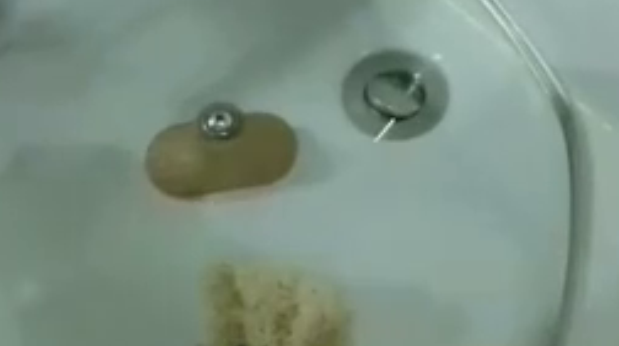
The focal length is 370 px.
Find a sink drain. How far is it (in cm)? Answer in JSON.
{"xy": [396, 94], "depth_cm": 19.7}
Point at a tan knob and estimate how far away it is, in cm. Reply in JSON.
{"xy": [217, 153], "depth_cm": 17.5}
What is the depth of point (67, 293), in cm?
17.3
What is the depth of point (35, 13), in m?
0.212
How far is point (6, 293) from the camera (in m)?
0.173
